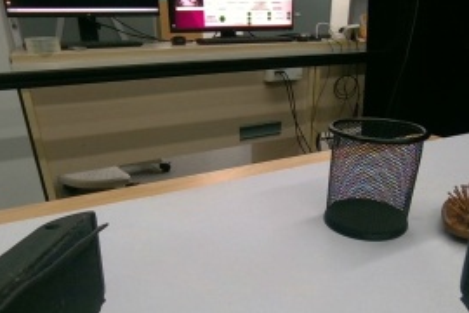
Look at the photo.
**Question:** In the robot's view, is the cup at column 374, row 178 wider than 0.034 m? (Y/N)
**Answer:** Y

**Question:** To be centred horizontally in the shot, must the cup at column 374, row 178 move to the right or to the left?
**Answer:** left

